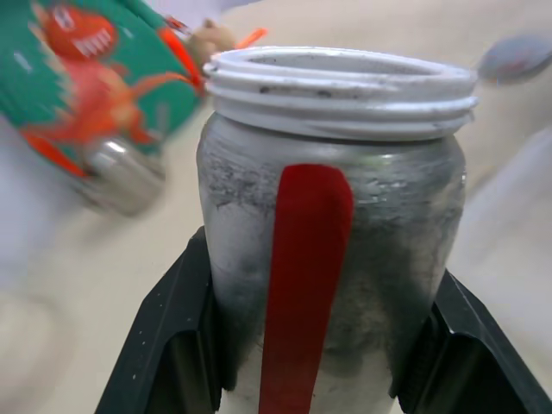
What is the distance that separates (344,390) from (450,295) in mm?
27

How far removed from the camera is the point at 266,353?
0.061 metres

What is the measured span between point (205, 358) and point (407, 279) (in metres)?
0.038

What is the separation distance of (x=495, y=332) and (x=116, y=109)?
0.487 metres

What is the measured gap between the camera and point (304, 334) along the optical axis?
58mm

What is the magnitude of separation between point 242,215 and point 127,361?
0.031 m

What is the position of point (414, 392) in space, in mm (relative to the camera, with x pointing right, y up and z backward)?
(28, -37, -67)

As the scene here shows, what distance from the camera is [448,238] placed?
0.059 meters

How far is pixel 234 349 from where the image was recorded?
0.065 meters

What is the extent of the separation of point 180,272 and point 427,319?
4.8 centimetres

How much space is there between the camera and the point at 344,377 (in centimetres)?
6.2

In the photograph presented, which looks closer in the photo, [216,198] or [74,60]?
[216,198]

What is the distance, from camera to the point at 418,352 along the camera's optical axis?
65 millimetres

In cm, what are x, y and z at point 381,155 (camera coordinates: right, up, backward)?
(1.7, 0.8, -5.4)

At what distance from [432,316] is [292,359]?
1.05 inches

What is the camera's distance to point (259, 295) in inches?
2.23

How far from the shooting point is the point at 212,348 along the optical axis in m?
0.062

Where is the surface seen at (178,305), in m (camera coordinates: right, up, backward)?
(-0.017, -0.017, -0.061)

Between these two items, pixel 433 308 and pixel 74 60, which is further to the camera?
pixel 74 60

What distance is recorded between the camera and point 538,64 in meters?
0.317

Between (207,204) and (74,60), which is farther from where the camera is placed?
(74,60)
